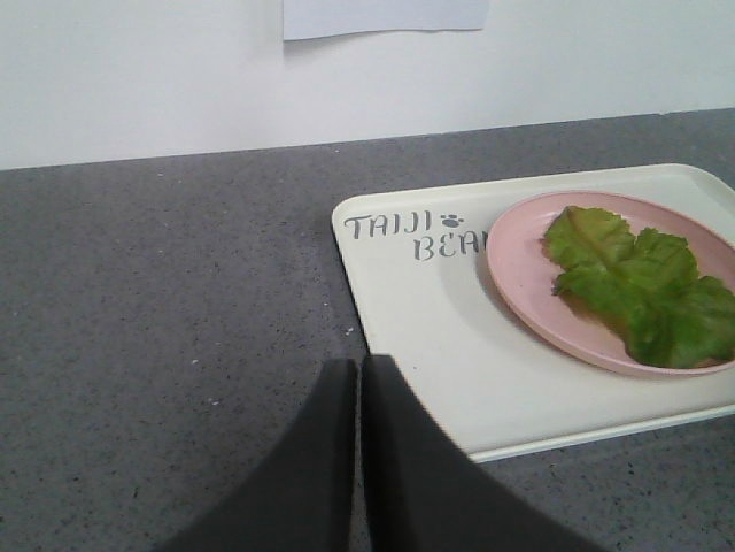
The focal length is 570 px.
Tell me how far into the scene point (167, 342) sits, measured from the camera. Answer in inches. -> 15.6 inches.
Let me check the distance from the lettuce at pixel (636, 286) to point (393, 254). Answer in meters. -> 0.186 meters.
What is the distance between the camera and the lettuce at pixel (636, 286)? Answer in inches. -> 16.9 inches.
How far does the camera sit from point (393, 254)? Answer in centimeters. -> 47.3 centimeters.
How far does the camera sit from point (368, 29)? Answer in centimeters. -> 54.7 centimeters.
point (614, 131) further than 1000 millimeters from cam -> No.
